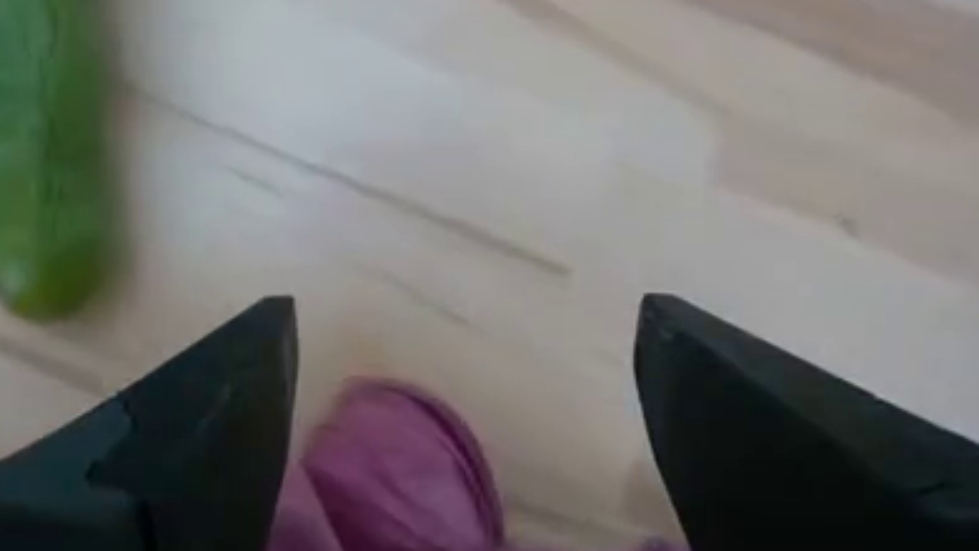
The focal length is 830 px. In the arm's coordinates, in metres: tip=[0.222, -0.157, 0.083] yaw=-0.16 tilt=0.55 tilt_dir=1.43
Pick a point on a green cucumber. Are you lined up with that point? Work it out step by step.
Green cucumber: at (18, 76)
Going straight down, the gripper lands at: (440, 350)
Error right in the picture ≈ -0.091 m
Error up in the picture ≈ 0.055 m
Picture right, in the arm's axes = (cos(yaw), sin(yaw)) = (cos(-0.16), sin(-0.16)) = (0.987, -0.159)
Picture up, in the arm's axes = (-sin(yaw), cos(yaw)) = (0.159, 0.987)
Move = error right × picture right + error up × picture up = -0.091 × (0.987, -0.159) + 0.055 × (0.159, 0.987) = (-0.081, 0.069) m
Goal = tip + move = (0.222, -0.157) + (-0.081, 0.069) = (0.141, -0.088) m
Length of the move = √((-0.081)² + 0.069²) = 0.106 m
Lined up (within 0.02 m)? 0.106 ≥ 0.02, so no
